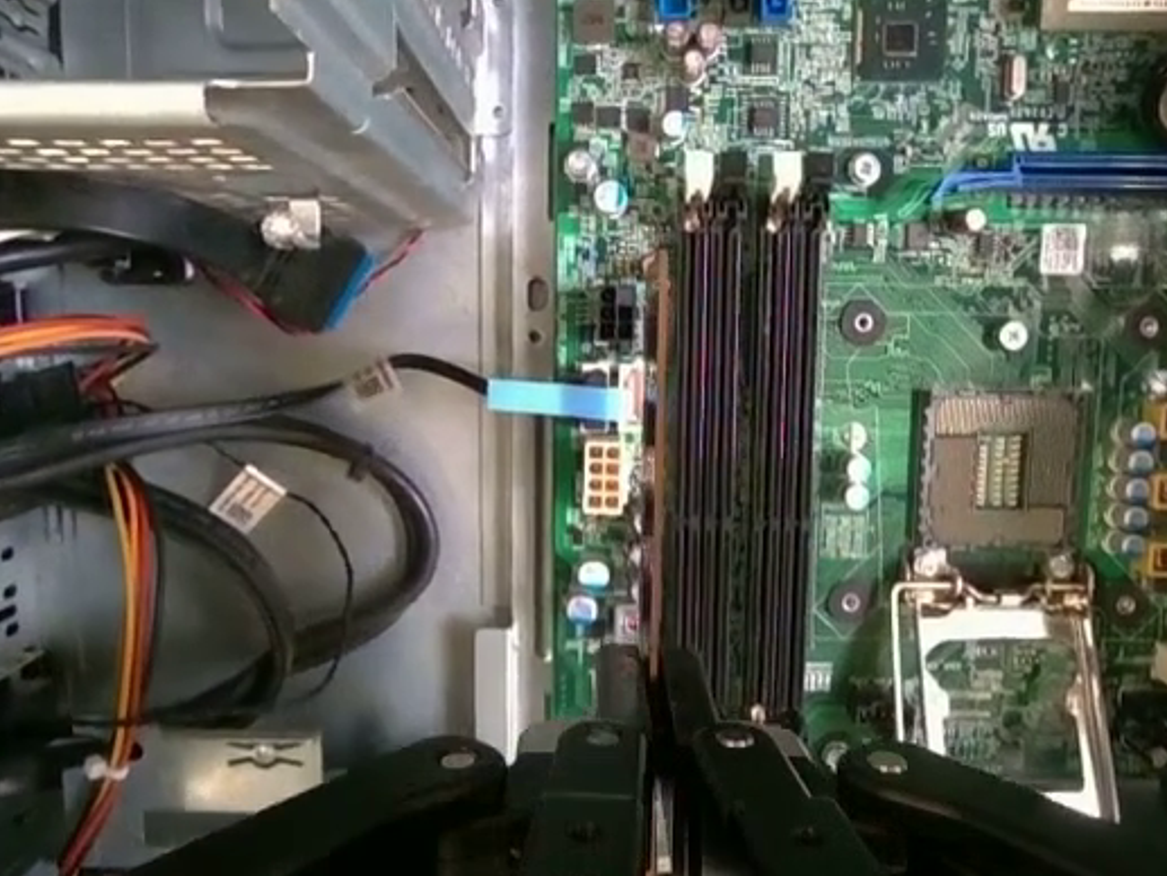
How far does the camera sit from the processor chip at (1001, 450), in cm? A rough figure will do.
Around 23 centimetres.

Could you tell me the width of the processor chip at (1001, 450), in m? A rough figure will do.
Around 0.04 metres.

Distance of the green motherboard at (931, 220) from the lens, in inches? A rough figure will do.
Around 9 inches.

